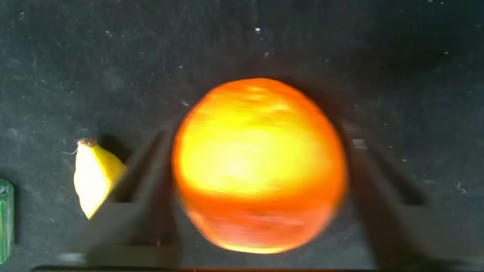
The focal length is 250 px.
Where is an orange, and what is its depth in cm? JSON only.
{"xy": [259, 162], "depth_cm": 8.8}
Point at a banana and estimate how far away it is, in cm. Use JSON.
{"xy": [100, 167], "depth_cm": 13.3}
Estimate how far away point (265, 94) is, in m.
0.10
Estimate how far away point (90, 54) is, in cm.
12.3
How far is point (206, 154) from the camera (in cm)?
9.3
